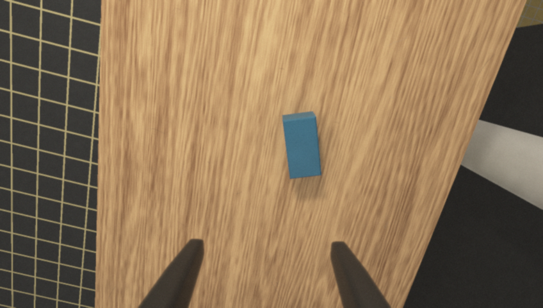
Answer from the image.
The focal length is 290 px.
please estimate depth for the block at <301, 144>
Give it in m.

Approximately 0.282 meters.

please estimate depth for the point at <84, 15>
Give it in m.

Approximately 0.285 meters.

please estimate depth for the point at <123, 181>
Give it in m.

Approximately 0.334 meters.

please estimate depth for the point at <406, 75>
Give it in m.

Approximately 0.293 meters.

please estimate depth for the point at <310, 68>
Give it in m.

Approximately 0.293 meters.

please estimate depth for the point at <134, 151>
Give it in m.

Approximately 0.323 meters.

